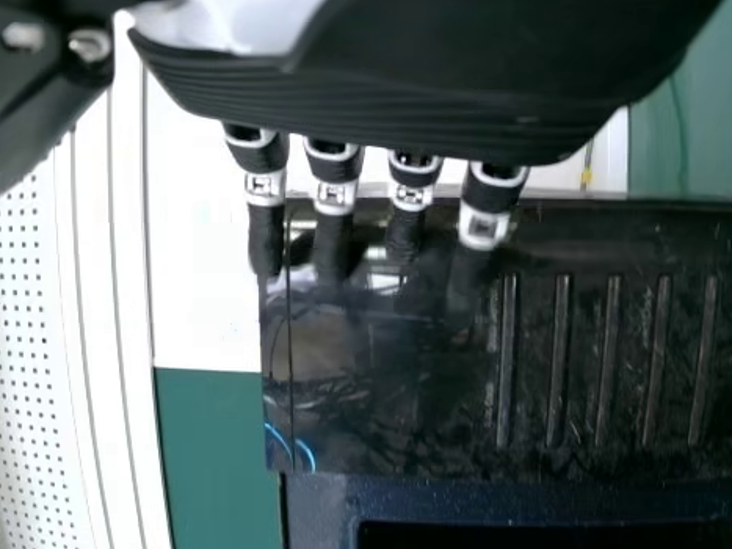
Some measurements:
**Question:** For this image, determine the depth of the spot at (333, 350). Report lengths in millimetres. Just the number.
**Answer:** 204

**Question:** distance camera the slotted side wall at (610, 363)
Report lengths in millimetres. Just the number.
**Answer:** 191

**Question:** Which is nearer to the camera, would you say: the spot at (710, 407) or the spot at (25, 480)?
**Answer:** spot at (710, 407)

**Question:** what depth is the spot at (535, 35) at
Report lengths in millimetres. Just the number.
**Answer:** 64

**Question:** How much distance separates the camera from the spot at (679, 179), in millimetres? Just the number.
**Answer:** 432

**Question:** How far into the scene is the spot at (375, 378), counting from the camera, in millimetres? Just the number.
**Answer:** 204

